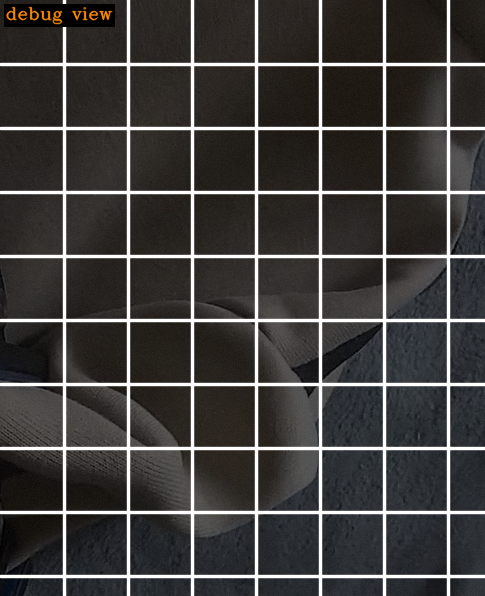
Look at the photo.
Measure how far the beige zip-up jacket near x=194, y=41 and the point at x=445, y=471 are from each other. 19.7 cm.
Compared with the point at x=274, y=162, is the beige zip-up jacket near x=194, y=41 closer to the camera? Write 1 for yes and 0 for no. 1
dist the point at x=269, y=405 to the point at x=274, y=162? 5.4 cm.
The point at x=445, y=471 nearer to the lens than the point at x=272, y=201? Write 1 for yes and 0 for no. 0
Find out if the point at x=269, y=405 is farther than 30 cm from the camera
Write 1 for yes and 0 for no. 0
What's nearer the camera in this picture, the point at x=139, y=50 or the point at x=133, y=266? The point at x=139, y=50.
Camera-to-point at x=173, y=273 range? 15.4 cm.
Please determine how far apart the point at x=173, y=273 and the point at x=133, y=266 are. 1.0 cm.
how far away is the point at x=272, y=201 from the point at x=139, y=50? 5.0 cm.
